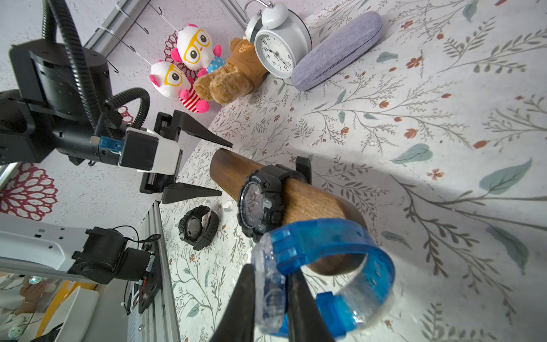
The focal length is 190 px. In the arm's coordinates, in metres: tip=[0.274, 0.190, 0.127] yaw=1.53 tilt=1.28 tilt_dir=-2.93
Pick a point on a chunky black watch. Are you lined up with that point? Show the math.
Chunky black watch: pixel (261, 207)
Going straight down, the gripper lands at: (318, 292)
Gap right in the picture ≈ -0.026 m
Gap up in the picture ≈ 0.054 m
Picture right, in the arm's axes = (cos(yaw), sin(yaw)) = (cos(1.53), sin(1.53)) = (0.041, 0.999)
Picture up, in the arm's axes = (-sin(yaw), cos(yaw)) = (-0.999, 0.041)
Move = gap right × picture right + gap up × picture up = -0.026 × (0.041, 0.999) + 0.054 × (-0.999, 0.041) = (-0.055, -0.024) m
Target = tip + move = (0.274, 0.190) + (-0.055, -0.024) = (0.219, 0.166) m
Distance to move = √((-0.055)² + (-0.024)²) = 0.060 m
Lined up (within 0.02 m)? 0.060 ≥ 0.02, so no
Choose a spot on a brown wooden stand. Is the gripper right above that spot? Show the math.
Brown wooden stand: pixel (310, 203)
Going straight down, the gripper lands at: (318, 292)
Gap right in the picture ≈ 0.011 m, ignoring height (the point only appears left of the landing spot because of the viewpoint)
Gap up in the picture ≈ 0.048 m
Picture right, in the arm's axes = (cos(yaw), sin(yaw)) = (cos(1.53), sin(1.53)) = (0.041, 0.999)
Picture up, in the arm's axes = (-sin(yaw), cos(yaw)) = (-0.999, 0.041)
Move = gap right × picture right + gap up × picture up = 0.011 × (0.041, 0.999) + 0.048 × (-0.999, 0.041) = (-0.048, 0.013) m
Target = tip + move = (0.274, 0.190) + (-0.048, 0.013) = (0.226, 0.203) m
Distance to move = √((-0.048)² + 0.013²) = 0.050 m
Lined up (within 0.02 m)? 0.050 ≥ 0.02, so no
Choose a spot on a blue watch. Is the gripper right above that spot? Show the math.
Blue watch: pixel (295, 245)
Going straight down, the gripper lands at: (318, 292)
Gap right in the picture ≈ 0.022 m, ignoring height (the point only appears left of the landing spot because of the viewpoint)
Gap up in the picture ≈ 0.006 m
Picture right, in the arm's axes = (cos(yaw), sin(yaw)) = (cos(1.53), sin(1.53)) = (0.041, 0.999)
Picture up, in the arm's axes = (-sin(yaw), cos(yaw)) = (-0.999, 0.041)
Move = gap right × picture right + gap up × picture up = 0.022 × (0.041, 0.999) + 0.006 × (-0.999, 0.041) = (-0.005, 0.022) m
Target = tip + move = (0.274, 0.190) + (-0.005, 0.022) = (0.269, 0.212) m
Distance to move = √((-0.005)² + 0.022²) = 0.023 m
Lined up (within 0.02 m)? 0.023 ≥ 0.02, so no
